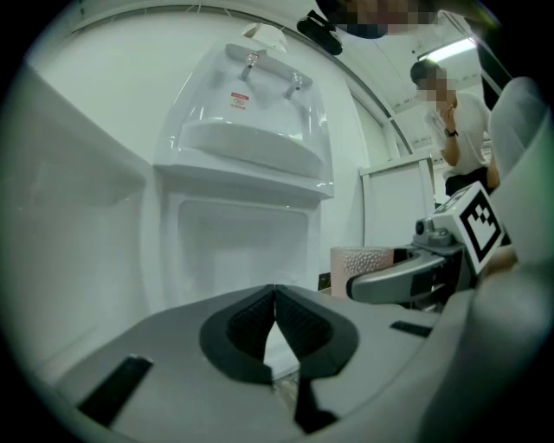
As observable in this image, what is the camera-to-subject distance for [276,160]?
163mm

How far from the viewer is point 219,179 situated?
16.3cm

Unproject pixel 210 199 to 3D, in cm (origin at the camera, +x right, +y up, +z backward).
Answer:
(-9.2, 3.1, -17.2)

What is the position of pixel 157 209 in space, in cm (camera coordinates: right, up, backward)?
(-14.1, 1.4, -12.4)

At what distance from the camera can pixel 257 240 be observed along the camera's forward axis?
0.369 meters

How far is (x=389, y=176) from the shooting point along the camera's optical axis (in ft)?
2.192

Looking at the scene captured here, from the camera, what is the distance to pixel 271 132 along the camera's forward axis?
5.37 inches

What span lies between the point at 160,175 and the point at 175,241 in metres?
0.087

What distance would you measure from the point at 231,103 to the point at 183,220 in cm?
21.3

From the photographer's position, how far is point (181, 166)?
12.0 centimetres

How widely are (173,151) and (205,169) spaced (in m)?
0.043

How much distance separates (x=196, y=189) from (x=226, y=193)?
1.68 inches

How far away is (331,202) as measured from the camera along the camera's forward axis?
0.674 meters

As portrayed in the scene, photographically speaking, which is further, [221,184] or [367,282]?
[221,184]

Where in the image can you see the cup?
(358, 259)

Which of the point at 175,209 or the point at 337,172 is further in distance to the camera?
the point at 337,172

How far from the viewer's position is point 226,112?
17.2 centimetres

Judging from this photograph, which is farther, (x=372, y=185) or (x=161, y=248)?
(x=372, y=185)
